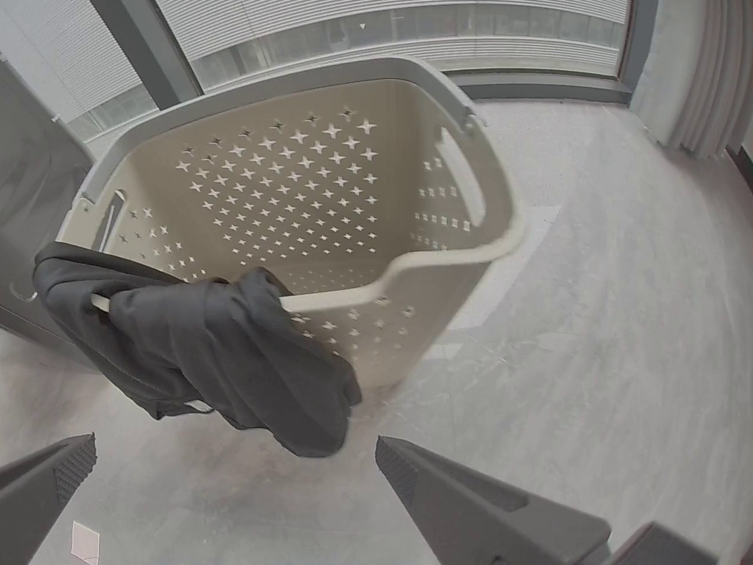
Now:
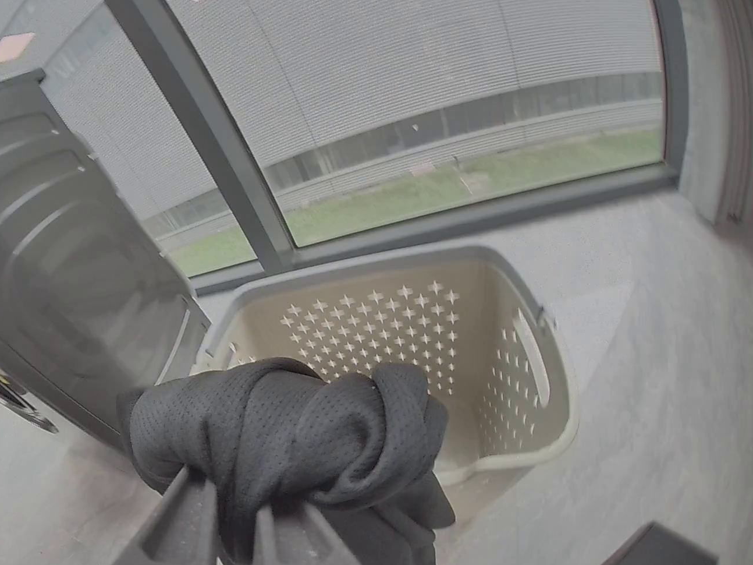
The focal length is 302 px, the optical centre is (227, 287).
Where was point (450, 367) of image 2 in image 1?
[370, 218]
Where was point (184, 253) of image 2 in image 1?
[94, 133]
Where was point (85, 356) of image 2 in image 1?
out of view
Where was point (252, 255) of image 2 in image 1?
hidden
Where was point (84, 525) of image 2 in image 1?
[19, 430]
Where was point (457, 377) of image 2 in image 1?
[378, 231]
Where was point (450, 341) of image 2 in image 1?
[368, 184]
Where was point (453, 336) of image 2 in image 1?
[371, 178]
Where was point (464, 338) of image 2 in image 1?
[383, 180]
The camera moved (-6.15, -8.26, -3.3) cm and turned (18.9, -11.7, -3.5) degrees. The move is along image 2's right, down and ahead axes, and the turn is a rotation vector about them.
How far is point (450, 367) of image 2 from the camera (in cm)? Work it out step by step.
Match in image 1: (370, 218)
Lens distortion: too large to triangulate
Estimated depth: about 41.3 cm
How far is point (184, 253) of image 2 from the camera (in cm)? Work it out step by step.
Match in image 1: (94, 133)
Lens distortion: too large to triangulate
Estimated depth: about 118.3 cm
